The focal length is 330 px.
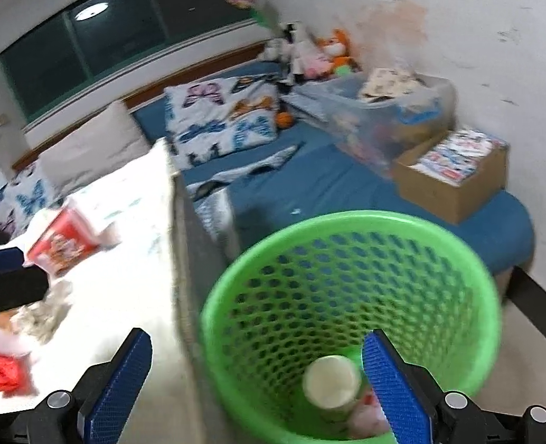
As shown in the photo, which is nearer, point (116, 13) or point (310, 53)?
point (310, 53)

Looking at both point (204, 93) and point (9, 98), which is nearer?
point (204, 93)

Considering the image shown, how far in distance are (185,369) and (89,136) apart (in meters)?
1.682

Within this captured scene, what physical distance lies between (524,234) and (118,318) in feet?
2.840

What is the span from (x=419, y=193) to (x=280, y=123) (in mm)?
987

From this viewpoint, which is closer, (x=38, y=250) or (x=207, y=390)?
(x=207, y=390)

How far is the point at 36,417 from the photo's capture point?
55mm

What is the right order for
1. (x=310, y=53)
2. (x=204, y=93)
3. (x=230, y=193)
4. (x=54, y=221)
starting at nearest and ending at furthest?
(x=54, y=221), (x=230, y=193), (x=310, y=53), (x=204, y=93)

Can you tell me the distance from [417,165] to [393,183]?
10.9 cm

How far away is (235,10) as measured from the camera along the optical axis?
86.06 inches

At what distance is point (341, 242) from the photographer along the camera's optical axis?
0.387 m

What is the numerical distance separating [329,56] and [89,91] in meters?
1.840

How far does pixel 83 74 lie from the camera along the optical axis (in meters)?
2.104

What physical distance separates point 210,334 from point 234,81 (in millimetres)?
1585

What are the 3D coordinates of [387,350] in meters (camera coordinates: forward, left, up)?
(0.100, -0.040, -0.043)

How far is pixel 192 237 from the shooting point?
0.461 meters

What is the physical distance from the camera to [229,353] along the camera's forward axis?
0.971 feet

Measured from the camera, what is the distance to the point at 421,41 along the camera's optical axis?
83.4 cm

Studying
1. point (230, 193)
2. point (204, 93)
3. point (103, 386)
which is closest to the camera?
point (103, 386)

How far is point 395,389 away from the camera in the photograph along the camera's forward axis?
85 mm

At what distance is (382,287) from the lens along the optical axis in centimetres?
40.1

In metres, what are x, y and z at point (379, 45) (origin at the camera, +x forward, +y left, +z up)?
(1.063, -0.408, 0.676)

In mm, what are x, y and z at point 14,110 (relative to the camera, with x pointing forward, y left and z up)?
(1921, 2079, 967)
